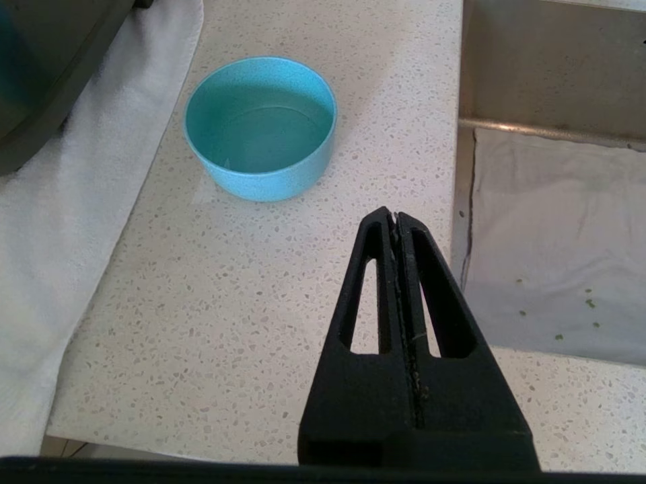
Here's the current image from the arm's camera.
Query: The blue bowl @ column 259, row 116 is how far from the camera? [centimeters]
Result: 35.3 cm
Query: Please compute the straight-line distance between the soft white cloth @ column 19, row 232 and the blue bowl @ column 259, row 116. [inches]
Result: 7.9 in
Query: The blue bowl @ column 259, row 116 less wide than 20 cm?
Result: yes
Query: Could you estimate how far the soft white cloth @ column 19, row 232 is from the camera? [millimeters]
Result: 323 mm
